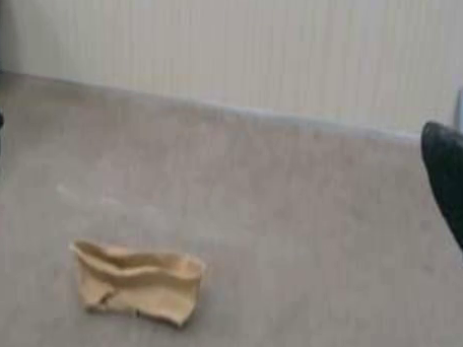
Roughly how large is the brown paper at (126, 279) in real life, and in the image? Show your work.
Physical span ~ 18.2 cm
Edges: (79, 271), (198, 293)
Apparent span = sqrt((198 - 79)**2 + (293 - 271)**2) = 121 px
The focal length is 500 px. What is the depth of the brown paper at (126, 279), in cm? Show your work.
Distance = focal length * physical span / apparent span = 500 * 18.2 / 121 = 75.2 cm
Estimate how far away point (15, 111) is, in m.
1.265
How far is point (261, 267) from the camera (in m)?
0.836
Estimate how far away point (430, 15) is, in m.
1.106
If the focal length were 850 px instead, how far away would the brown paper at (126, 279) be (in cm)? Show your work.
Distance = focal length * physical span / apparent span = 850 * 18.2 / 121 = 127.9 cm
